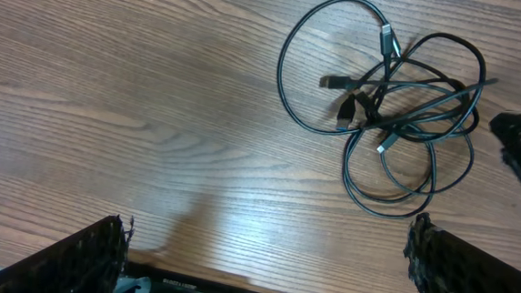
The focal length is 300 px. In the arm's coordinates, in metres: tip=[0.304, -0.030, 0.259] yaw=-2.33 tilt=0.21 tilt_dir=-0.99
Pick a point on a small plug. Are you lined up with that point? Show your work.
Small plug: pixel (345, 115)
Going straight down, the gripper lands at: (259, 101)
Error right in the picture ~ 0.095 m
Error up in the picture ~ -0.010 m
Picture right, in the arm's axes = (cos(yaw), sin(yaw)) = (cos(-2.33), sin(-2.33)) = (-0.688, -0.725)
Picture up, in the arm's axes = (-sin(yaw), cos(yaw)) = (0.725, -0.688)
Move = error right * picture right + error up * picture up = 0.095 * (-0.688, -0.725) + (-0.010) * (0.725, -0.688) = (-0.073, -0.062) m
New position = tip + move = (0.304, -0.030) + (-0.073, -0.062) = (0.231, -0.092) m
Distance to move = sqrt((-0.073)**2 + (-0.062)**2) = 0.096 m
Lined up (within 0.02 m)? 0.096 >= 0.02, so no
